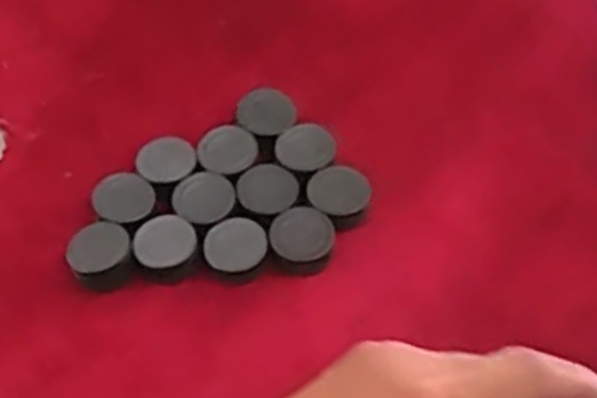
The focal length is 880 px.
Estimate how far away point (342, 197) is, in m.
0.459
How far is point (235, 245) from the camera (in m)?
0.453
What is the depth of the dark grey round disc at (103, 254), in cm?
45.6
